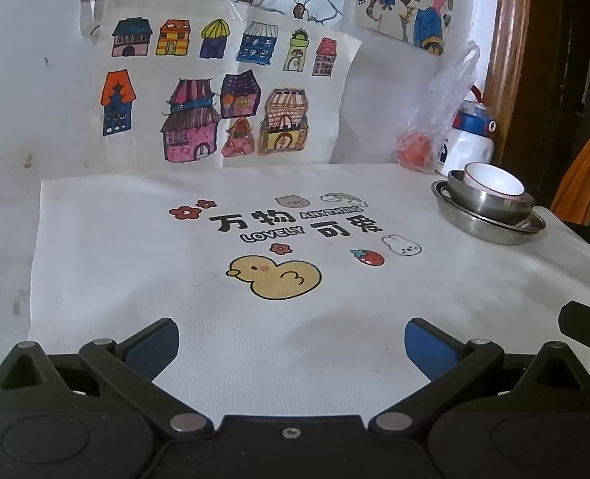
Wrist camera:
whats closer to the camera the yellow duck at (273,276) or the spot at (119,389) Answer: The spot at (119,389)
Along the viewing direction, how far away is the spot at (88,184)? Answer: 36.0 cm
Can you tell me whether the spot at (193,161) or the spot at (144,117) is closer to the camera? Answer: The spot at (144,117)
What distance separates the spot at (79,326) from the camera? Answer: 17.9 cm
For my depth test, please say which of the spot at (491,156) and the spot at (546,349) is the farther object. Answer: The spot at (491,156)
